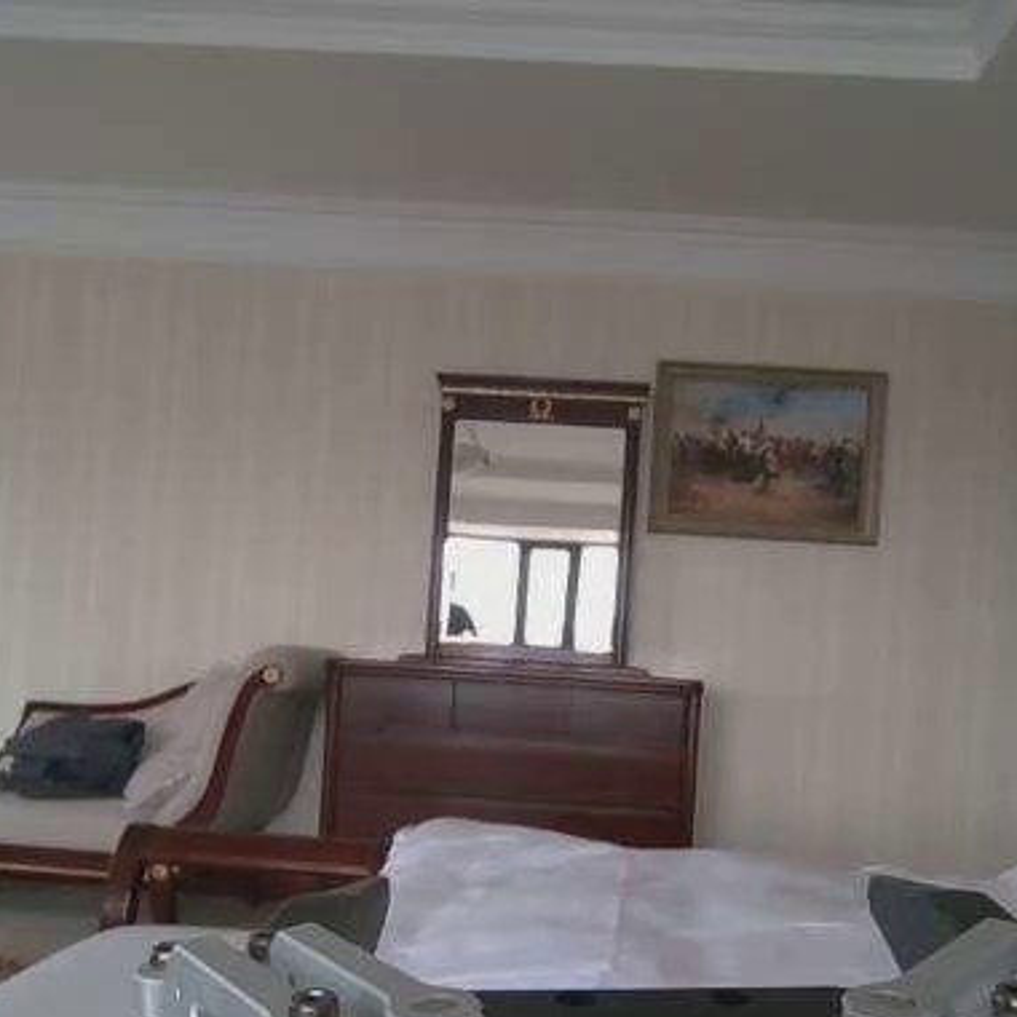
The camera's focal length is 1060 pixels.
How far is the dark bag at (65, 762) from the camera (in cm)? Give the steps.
True size ≈ 25.3 cm
Edges: (65, 715), (65, 796)
Size in pixels = 796 - 715 = 81 px
Depth = focal length * true size / size in pixels = 1060 * 25.3 / 81 = 331.1 cm
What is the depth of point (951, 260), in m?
3.689
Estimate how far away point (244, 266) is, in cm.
375.0
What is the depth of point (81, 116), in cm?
320.0
